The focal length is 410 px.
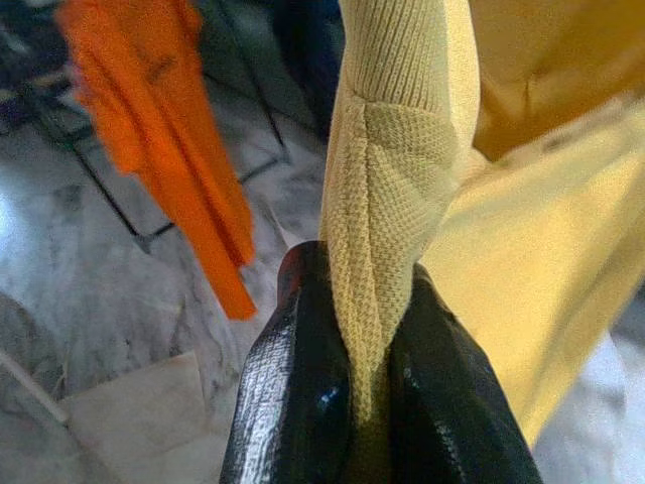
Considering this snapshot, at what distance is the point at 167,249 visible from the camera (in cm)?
111.0

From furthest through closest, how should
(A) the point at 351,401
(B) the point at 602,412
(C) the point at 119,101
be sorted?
(B) the point at 602,412
(C) the point at 119,101
(A) the point at 351,401

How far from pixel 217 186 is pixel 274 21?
39.4 centimetres

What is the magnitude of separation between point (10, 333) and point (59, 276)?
6.72 inches

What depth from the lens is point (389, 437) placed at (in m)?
0.060

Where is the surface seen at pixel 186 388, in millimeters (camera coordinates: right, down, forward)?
(-298, 313, 869)

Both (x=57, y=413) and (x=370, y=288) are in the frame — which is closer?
(x=370, y=288)

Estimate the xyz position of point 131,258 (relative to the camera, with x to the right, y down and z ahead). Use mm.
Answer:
(-528, 42, 1097)

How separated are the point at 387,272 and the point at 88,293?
115.5 centimetres

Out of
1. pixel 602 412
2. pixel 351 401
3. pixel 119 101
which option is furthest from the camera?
pixel 602 412

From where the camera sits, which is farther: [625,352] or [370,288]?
[625,352]

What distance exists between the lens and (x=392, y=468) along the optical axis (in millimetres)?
60

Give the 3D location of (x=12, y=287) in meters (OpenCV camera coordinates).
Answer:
(-0.821, 0.117, 1.055)

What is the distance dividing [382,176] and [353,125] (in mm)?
11

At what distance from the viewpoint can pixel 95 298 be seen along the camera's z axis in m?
1.020

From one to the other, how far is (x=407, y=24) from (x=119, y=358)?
1023 millimetres

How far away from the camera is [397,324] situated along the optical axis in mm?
60

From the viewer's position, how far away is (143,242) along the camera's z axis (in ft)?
3.584

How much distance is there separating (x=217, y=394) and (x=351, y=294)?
889 mm

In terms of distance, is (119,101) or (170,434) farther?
(170,434)

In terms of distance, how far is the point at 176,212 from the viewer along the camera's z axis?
2.205 ft

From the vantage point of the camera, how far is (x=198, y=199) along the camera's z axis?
0.690 metres

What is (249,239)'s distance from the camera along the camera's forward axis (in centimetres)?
90.5
